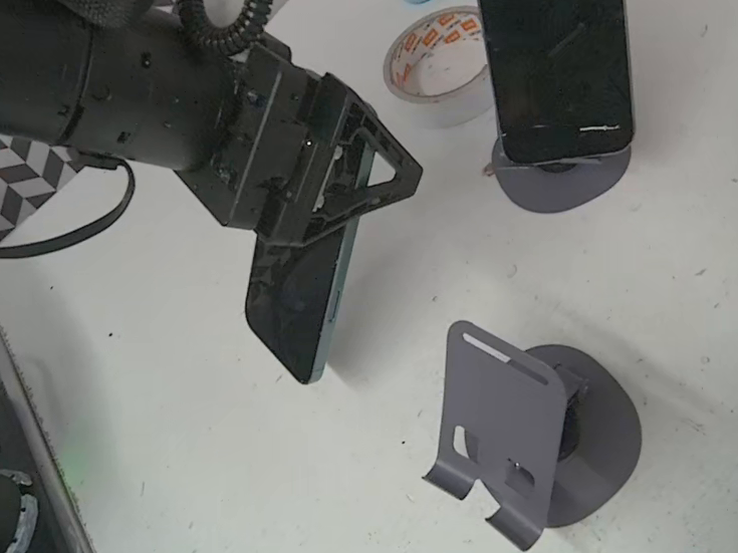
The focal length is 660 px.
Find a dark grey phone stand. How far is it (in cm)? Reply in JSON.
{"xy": [538, 407], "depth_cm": 26.3}
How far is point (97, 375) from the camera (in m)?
0.46
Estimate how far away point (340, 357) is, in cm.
39.8
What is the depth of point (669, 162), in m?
0.39
